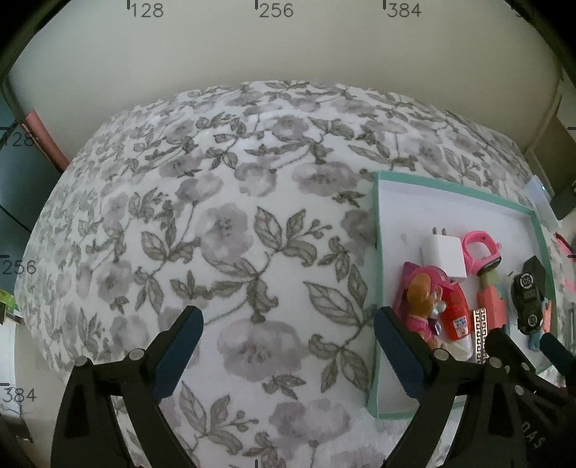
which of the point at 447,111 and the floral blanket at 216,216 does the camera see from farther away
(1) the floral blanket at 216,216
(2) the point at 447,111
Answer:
2
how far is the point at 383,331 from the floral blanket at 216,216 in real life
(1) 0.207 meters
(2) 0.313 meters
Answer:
1
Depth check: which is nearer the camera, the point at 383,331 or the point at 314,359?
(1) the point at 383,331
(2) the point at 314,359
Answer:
1
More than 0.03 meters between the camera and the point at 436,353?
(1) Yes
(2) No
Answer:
1
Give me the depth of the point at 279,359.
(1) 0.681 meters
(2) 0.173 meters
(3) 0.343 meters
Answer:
2
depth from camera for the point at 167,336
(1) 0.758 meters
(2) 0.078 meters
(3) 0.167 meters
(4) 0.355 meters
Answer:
2
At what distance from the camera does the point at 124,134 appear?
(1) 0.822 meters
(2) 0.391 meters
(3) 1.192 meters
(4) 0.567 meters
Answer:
2
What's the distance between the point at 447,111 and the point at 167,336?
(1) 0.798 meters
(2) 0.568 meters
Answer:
2
